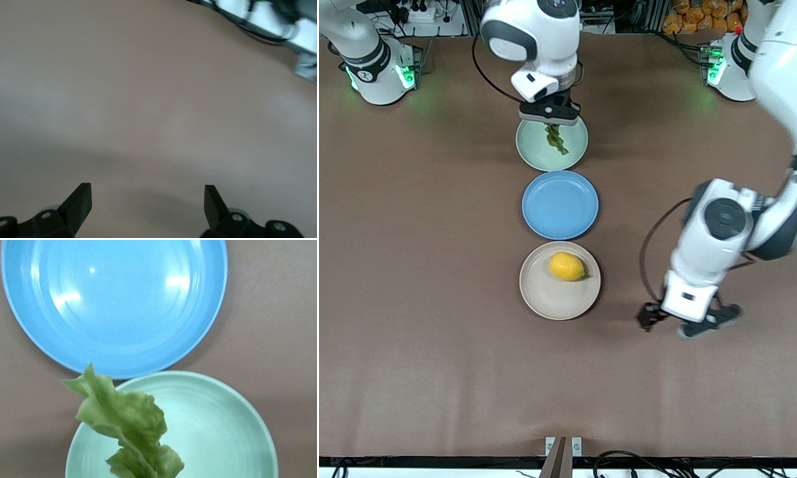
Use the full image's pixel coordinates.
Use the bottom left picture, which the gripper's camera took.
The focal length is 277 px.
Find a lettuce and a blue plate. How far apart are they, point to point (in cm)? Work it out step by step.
Lettuce: pixel (128, 436), depth: about 12.2 cm
Blue plate: pixel (113, 287), depth: about 27.8 cm
Difference across the image: about 12.6 cm
Depth difference = 27.8 - 12.2 = 15.6 cm
Total distance = sqrt(difference across the image^2 + depth difference^2) = sqrt(12.6^2 + 15.6^2) = 20.1 cm
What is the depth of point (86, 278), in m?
0.28
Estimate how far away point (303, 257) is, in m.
0.28
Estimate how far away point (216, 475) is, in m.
0.28
